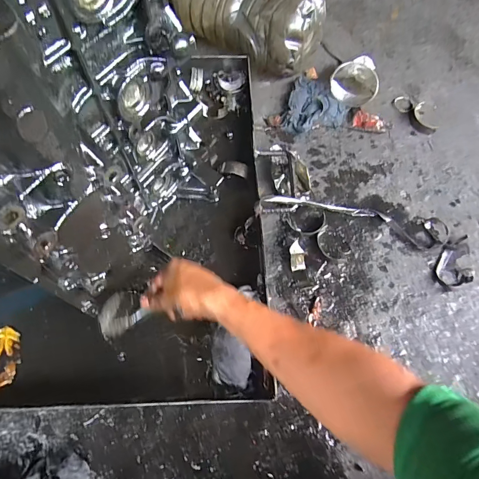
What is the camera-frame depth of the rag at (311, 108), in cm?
75.1
